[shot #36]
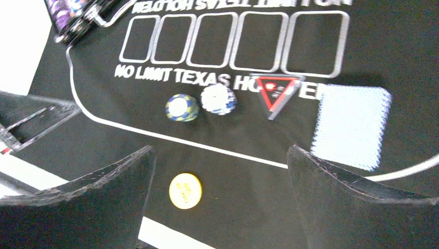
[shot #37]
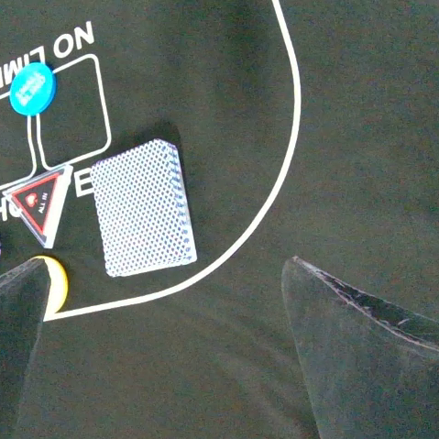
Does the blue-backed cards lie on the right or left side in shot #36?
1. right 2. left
1. right
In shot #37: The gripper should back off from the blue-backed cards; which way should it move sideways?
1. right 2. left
1. right
